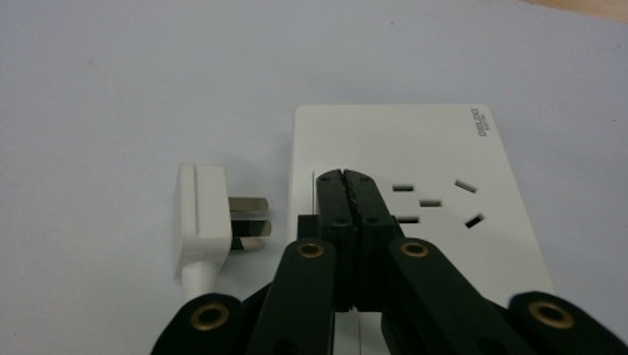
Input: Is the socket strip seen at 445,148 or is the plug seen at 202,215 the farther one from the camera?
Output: The socket strip
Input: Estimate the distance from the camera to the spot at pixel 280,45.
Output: Around 7.8 inches
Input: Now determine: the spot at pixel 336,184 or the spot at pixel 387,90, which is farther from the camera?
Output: The spot at pixel 387,90
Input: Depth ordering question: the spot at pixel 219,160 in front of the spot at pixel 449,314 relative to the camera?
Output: No
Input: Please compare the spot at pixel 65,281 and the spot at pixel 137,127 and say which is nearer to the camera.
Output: The spot at pixel 65,281
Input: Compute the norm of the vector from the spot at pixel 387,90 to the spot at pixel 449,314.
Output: Around 5.7 inches
